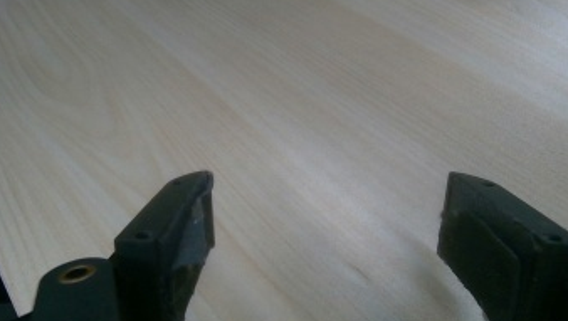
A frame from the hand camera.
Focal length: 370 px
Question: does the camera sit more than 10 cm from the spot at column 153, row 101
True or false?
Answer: true

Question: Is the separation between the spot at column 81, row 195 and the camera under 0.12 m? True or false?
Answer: false

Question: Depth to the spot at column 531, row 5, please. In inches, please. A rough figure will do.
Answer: 6 in

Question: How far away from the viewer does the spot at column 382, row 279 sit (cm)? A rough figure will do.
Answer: 12 cm

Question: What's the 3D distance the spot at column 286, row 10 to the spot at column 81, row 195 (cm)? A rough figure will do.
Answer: 13 cm

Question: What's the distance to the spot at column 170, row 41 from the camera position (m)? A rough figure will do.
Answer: 0.20 m

